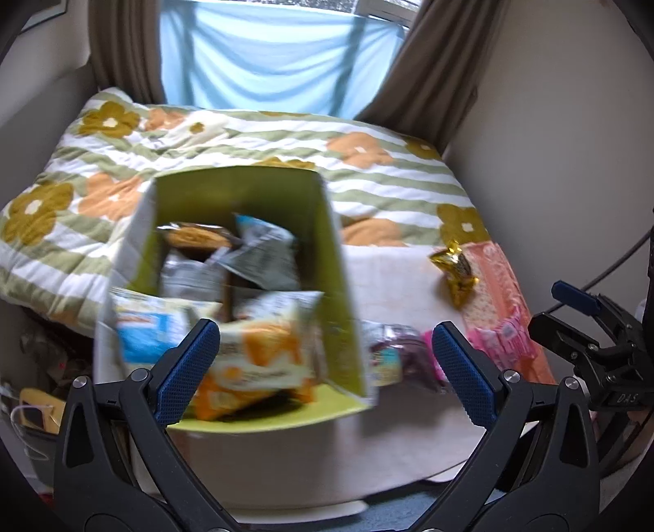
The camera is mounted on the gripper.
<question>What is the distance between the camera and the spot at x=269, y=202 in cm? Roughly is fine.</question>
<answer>37 cm</answer>
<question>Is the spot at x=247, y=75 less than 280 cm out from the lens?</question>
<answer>yes</answer>
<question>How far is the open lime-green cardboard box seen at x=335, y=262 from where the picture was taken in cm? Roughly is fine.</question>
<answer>27 cm</answer>
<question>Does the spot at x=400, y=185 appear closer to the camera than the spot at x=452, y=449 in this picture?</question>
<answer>no</answer>
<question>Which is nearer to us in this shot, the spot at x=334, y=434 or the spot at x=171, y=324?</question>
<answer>the spot at x=171, y=324</answer>
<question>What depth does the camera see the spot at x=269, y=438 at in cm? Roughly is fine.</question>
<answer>24 cm</answer>
